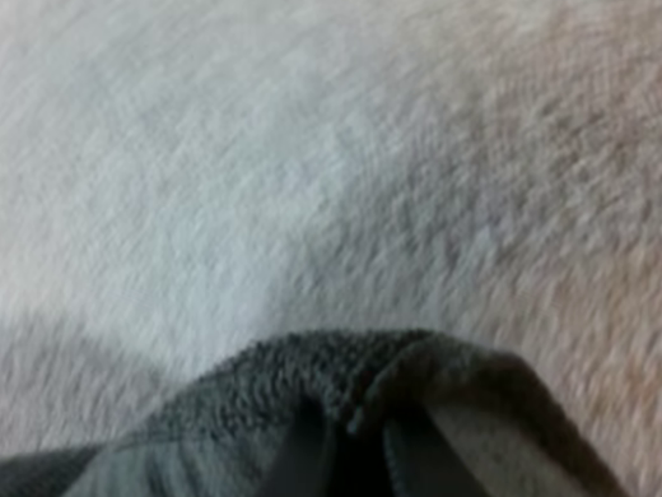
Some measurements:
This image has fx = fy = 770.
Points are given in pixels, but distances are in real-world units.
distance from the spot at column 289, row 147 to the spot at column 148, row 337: 3.7 inches.
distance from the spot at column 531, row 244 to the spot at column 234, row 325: 4.1 inches.
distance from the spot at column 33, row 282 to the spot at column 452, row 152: 7.2 inches.
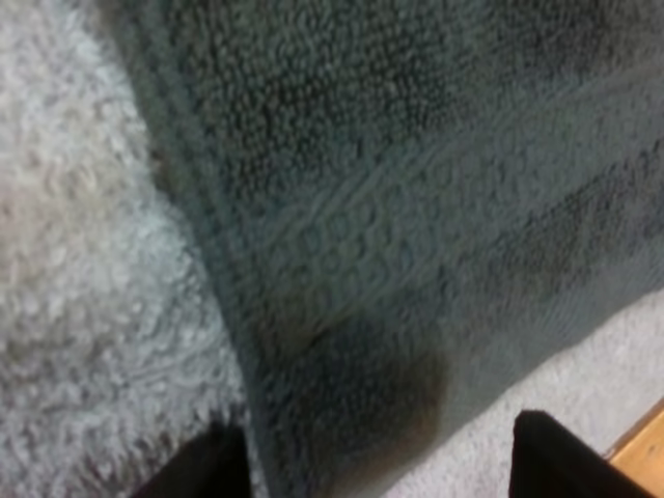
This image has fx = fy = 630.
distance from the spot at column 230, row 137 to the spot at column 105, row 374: 1.5 inches.
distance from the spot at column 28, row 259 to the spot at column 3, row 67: 0.9 inches.
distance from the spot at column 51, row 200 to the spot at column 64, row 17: 0.8 inches.
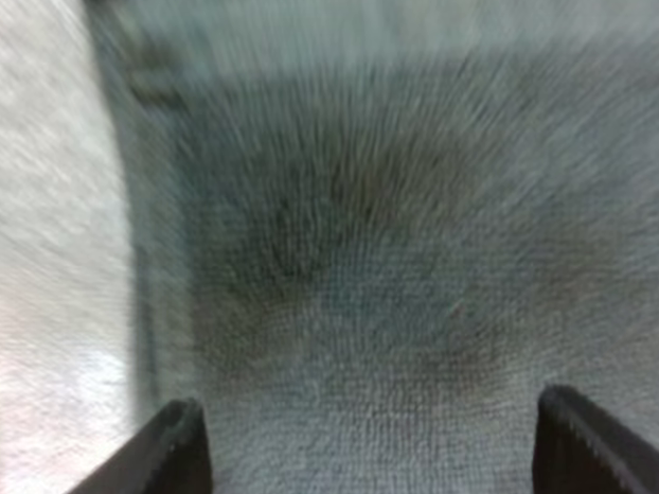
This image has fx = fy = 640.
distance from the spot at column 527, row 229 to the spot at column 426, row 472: 2.5 inches.
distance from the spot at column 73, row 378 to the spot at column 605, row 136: 5.2 inches.
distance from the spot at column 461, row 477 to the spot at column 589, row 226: 2.7 inches.
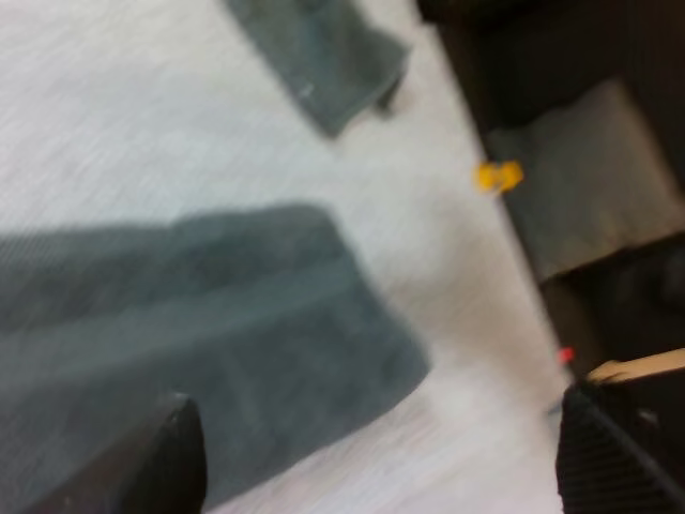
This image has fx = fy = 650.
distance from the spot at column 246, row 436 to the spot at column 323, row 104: 10.5 inches.
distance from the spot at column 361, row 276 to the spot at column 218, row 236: 4.9 inches.
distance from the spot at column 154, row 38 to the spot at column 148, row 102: 2.0 inches.
